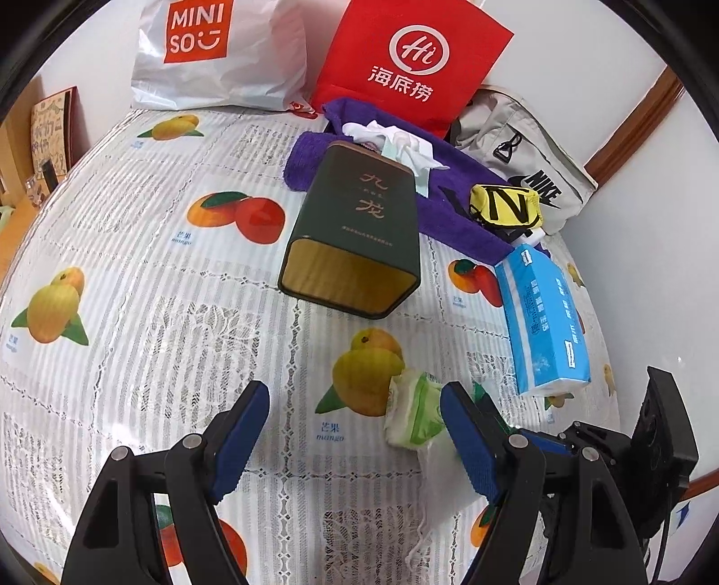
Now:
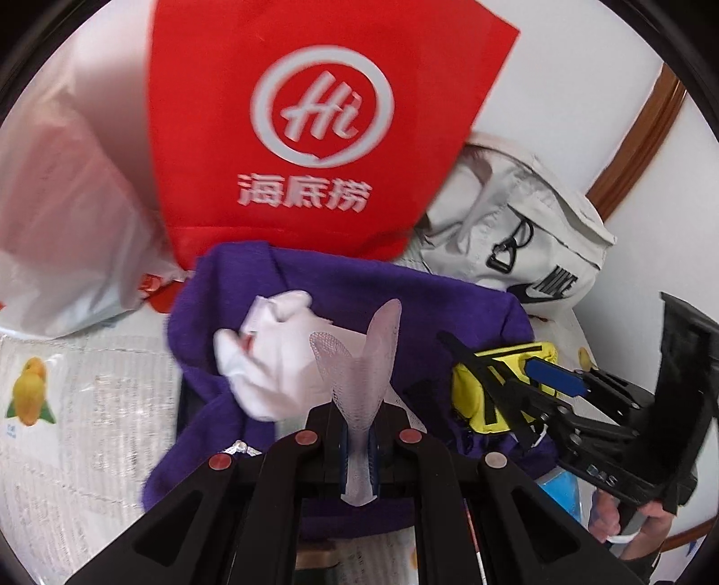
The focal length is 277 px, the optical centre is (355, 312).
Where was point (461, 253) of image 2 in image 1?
[478, 148]
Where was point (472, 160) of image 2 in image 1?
[488, 100]
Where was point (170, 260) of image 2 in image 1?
[307, 101]
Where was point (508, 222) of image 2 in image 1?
[507, 134]
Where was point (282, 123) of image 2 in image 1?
[401, 50]
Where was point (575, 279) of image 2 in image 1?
[558, 192]
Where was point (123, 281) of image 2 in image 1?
[288, 93]
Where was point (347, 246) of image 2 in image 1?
[413, 122]
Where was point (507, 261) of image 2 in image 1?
[506, 155]
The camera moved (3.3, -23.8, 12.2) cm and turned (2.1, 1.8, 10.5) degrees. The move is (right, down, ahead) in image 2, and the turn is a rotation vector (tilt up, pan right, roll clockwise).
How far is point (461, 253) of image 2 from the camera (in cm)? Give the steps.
In image 1: (478, 148)
Lens distortion: too large to triangulate
Estimated depth ~ 27.0 cm
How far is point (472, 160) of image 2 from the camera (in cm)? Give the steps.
In image 1: (488, 100)
Lens distortion: too large to triangulate
Estimated depth ~ 22.2 cm
